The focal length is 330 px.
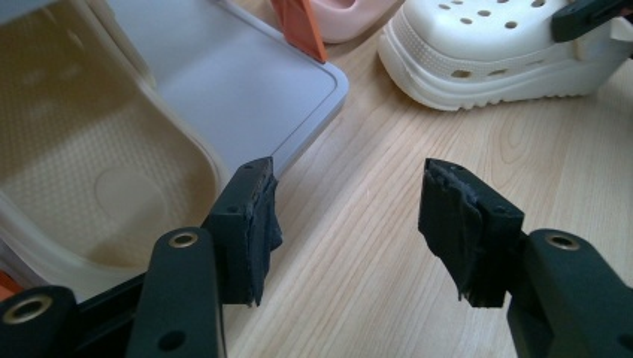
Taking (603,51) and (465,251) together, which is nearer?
(465,251)

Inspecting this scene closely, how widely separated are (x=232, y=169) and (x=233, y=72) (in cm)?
8.3

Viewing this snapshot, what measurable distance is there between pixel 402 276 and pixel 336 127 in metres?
0.117

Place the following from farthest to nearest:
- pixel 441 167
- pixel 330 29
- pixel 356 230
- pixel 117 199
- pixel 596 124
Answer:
pixel 596 124, pixel 330 29, pixel 356 230, pixel 117 199, pixel 441 167

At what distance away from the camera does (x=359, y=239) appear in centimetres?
20.8

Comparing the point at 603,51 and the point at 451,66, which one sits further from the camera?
the point at 603,51

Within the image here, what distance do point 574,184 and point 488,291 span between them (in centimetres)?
25.9

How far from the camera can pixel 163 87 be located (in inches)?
8.76

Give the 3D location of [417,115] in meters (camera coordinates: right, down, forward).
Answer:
(0.084, -0.054, 0.272)

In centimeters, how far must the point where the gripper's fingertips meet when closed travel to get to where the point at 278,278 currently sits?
9.8

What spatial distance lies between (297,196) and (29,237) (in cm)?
13.5

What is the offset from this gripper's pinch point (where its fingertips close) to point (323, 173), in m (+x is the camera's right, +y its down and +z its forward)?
(-0.005, -0.006, 0.115)

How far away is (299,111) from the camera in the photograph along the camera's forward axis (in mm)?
235

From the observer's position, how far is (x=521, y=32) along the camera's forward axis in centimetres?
23.7

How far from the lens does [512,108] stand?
302 millimetres

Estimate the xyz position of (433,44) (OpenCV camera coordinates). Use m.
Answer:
(0.083, -0.096, 0.228)

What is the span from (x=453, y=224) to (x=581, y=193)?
0.840ft

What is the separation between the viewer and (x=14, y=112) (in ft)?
0.516

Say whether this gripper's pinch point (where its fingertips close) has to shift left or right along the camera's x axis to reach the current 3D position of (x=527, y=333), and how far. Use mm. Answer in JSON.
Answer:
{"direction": "right", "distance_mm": 35}

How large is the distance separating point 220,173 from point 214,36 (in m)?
0.163

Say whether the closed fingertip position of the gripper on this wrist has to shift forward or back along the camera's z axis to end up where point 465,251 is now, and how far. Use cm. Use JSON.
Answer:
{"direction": "back", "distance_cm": 3.0}

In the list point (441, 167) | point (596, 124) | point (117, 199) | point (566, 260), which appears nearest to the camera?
point (566, 260)

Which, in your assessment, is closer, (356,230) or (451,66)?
(356,230)

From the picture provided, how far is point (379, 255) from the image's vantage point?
206mm

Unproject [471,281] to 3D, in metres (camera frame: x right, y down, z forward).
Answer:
(0.038, 0.025, 0.080)

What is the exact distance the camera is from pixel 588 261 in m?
0.063

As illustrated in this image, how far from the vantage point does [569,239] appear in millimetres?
69
